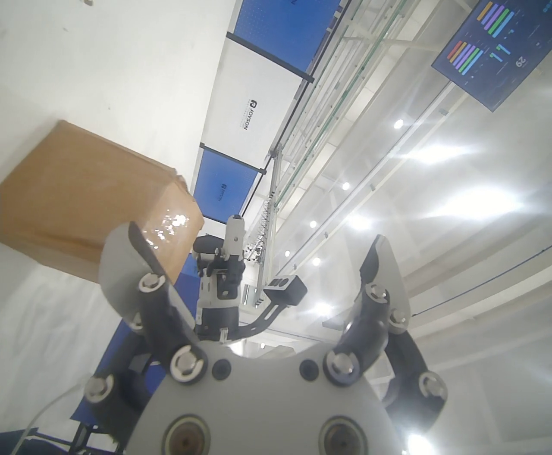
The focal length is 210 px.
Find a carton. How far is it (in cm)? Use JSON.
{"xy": [86, 202], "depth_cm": 11.6}
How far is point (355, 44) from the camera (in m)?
4.103
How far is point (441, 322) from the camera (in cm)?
387.3
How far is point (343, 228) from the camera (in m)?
5.581
